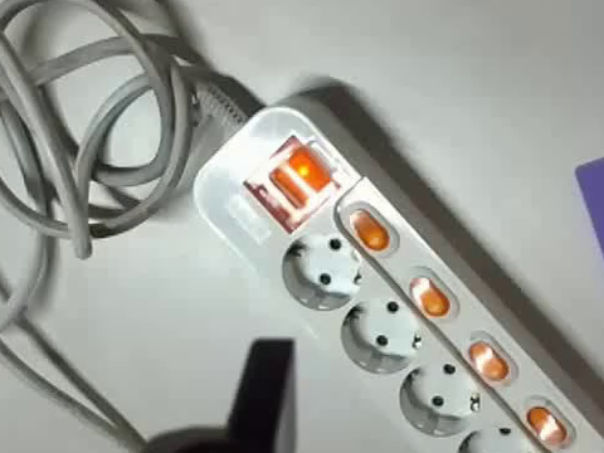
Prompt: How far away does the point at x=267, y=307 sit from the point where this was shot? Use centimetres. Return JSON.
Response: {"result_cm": 49.8}

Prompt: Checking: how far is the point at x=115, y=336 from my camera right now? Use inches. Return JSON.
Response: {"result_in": 20.8}

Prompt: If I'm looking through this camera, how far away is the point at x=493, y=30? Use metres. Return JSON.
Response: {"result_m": 0.428}

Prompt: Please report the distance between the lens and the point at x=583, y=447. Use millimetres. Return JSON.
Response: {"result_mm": 432}

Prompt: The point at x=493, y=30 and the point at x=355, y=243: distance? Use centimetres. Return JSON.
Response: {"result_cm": 11.8}

